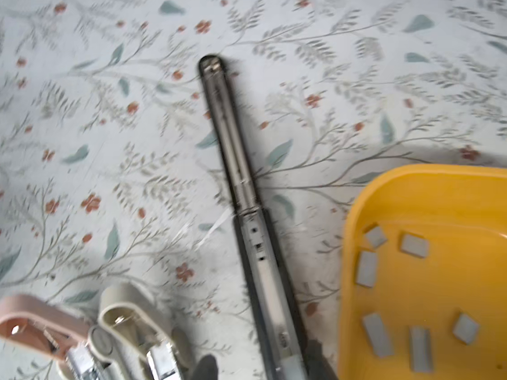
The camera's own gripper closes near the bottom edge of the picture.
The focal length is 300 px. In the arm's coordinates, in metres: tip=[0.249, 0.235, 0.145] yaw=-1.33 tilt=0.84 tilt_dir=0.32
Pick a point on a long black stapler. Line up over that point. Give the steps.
Long black stapler: pixel (253, 235)
Spot straight below the gripper: (275, 349)
Error right in the picture ≈ -0.014 m
Error up in the picture ≈ 0.068 m
Picture right, in the arm's axes = (cos(yaw), sin(yaw)) = (cos(-1.33), sin(-1.33)) = (0.238, -0.971)
Picture up, in the arm's axes = (-sin(yaw), cos(yaw)) = (0.971, 0.238)
Move = error right × picture right + error up × picture up = -0.014 × (0.238, -0.971) + 0.068 × (0.971, 0.238) = (0.063, 0.030) m
Target = tip + move = (0.249, 0.235) + (0.063, 0.030) = (0.312, 0.265) m
Distance to move = √(0.063² + 0.030²) = 0.070 m
Lined up before the move (within 0.02 m)? 0.070 ≥ 0.02, so no
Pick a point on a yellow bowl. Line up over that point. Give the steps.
Yellow bowl: pixel (455, 172)
Spot straight below the gripper: (275, 349)
Error right in the picture ≈ 0.112 m
Error up in the picture ≈ 0.091 m
Picture right, in the arm's axes = (cos(yaw), sin(yaw)) = (cos(-1.33), sin(-1.33)) = (0.238, -0.971)
Picture up, in the arm's axes = (-sin(yaw), cos(yaw)) = (0.971, 0.238)
Move = error right × picture right + error up × picture up = 0.112 × (0.238, -0.971) + 0.091 × (0.971, 0.238) = (0.115, -0.087) m
Target = tip + move = (0.249, 0.235) + (0.115, -0.087) = (0.364, 0.148) m
Distance to move = √(0.115² + (-0.087)²) = 0.144 m
Lined up before the move (within 0.02 m)? 0.144 ≥ 0.02, so no
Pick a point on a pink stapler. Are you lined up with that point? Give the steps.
Pink stapler: pixel (34, 329)
Spot straight below the gripper: (275, 349)
Error right in the picture ≈ -0.156 m
Error up in the picture ≈ 0.012 m
Picture right, in the arm's axes = (cos(yaw), sin(yaw)) = (cos(-1.33), sin(-1.33)) = (0.238, -0.971)
Picture up, in the arm's axes = (-sin(yaw), cos(yaw)) = (0.971, 0.238)
Move = error right × picture right + error up × picture up = -0.156 × (0.238, -0.971) + 0.012 × (0.971, 0.238) = (-0.025, 0.154) m
Target = tip + move = (0.249, 0.235) + (-0.025, 0.154) = (0.224, 0.389) m
Distance to move = √((-0.025)² + 0.154²) = 0.156 m
Lined up (within 0.02 m)? 0.156 ≥ 0.02, so no
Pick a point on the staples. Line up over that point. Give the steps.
Staples: pixel (420, 348)
Spot straight below the gripper: (275, 349)
Error right in the picture ≈ 0.097 m
Error up in the picture ≈ -0.002 m
Picture right, in the arm's axes = (cos(yaw), sin(yaw)) = (cos(-1.33), sin(-1.33)) = (0.238, -0.971)
Picture up, in the arm's axes = (-sin(yaw), cos(yaw)) = (0.971, 0.238)
Move = error right × picture right + error up × picture up = 0.097 × (0.238, -0.971) + (-0.002) × (0.971, 0.238) = (0.021, -0.095) m
Target = tip + move = (0.249, 0.235) + (0.021, -0.095) = (0.270, 0.140) m
Distance to move = √(0.021² + (-0.095)²) = 0.097 m
Lined up before the move (within 0.02 m)? 0.097 ≥ 0.02, so no
